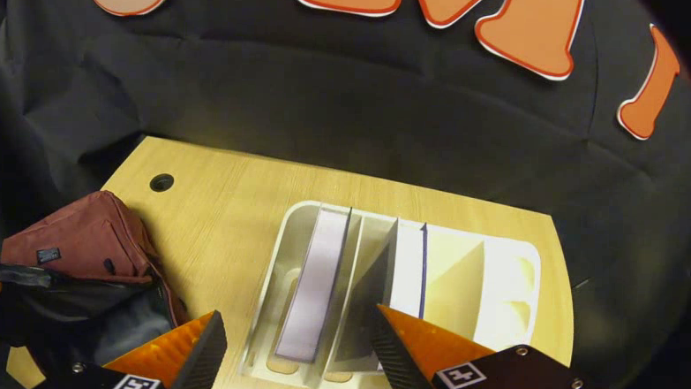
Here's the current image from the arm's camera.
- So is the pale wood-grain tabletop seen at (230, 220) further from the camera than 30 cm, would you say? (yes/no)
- Yes.
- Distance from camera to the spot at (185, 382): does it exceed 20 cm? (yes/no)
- No.
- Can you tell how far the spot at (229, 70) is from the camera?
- 38.1 cm.
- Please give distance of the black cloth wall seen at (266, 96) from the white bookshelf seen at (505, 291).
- 47.8 cm.
